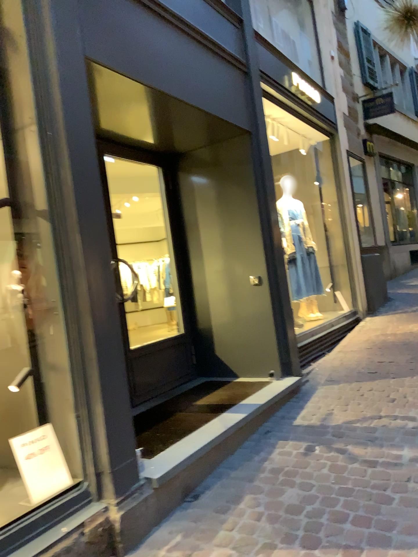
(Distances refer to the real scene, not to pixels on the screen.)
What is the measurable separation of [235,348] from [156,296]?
0.99 meters

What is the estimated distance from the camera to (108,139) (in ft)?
12.3

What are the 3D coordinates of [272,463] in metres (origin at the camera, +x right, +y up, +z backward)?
(0.38, -1.14, -2.74)

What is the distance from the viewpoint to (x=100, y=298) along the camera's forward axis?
229cm

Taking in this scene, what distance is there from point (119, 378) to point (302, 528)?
1.10 metres

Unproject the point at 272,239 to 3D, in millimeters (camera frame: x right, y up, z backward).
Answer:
(581, 300, -4184)

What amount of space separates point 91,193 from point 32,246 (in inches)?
16.0

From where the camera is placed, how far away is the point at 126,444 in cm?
230

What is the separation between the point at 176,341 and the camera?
4.38 metres

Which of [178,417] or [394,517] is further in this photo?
[178,417]

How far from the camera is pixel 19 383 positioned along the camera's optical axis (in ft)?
8.29

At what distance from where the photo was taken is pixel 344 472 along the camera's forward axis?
2525 mm

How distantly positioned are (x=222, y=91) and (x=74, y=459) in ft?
9.77

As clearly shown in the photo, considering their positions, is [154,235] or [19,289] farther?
[154,235]

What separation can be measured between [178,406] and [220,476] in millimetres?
989

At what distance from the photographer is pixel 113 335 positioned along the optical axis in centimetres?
231

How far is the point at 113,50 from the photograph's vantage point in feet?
8.74

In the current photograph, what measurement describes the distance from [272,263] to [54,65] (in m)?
2.50

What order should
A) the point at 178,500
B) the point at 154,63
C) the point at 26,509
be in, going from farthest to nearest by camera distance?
the point at 154,63
the point at 178,500
the point at 26,509

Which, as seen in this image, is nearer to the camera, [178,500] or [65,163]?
[65,163]

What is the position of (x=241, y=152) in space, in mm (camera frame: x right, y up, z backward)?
(308, 1100, -4223)

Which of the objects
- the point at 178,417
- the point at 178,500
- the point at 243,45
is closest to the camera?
the point at 178,500

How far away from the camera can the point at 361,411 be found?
331 centimetres
